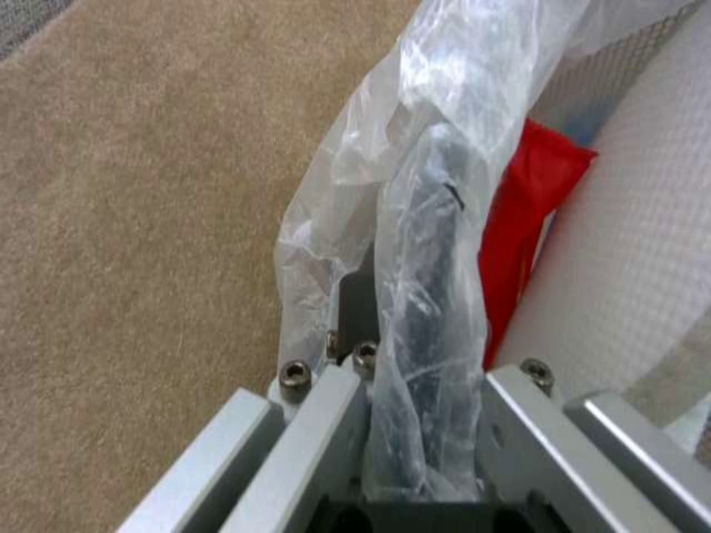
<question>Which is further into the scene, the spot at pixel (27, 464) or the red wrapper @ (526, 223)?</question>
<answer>The spot at pixel (27, 464) is the more distant one.</answer>
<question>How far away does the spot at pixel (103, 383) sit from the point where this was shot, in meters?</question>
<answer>I'd estimate 0.286 meters.</answer>
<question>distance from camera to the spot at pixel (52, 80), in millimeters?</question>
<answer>That's 348 millimeters.</answer>
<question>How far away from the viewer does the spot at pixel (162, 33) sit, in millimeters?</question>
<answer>Close to 410 millimeters.</answer>
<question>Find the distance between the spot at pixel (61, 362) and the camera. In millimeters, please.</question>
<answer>280 millimeters or so.</answer>
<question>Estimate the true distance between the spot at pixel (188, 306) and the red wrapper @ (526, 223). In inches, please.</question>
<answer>The distance is about 11.2 inches.</answer>
